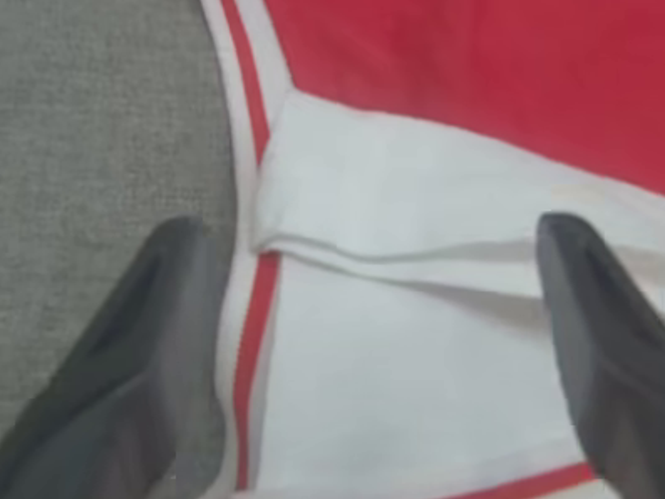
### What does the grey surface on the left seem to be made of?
It seems to be made of a woven fabric.

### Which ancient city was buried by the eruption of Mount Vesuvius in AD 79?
Pompeii was buried by that eruption, along with nearby towns such as Herculaneum.

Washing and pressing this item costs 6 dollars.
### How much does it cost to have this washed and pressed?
6 dollars

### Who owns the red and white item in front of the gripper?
I can't tell from the photo who owns it.

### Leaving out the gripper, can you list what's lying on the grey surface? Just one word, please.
Garment

### camera to the folded white sleeve at (x=391, y=365) longer than camera to the point at (x=376, y=56)?
No.

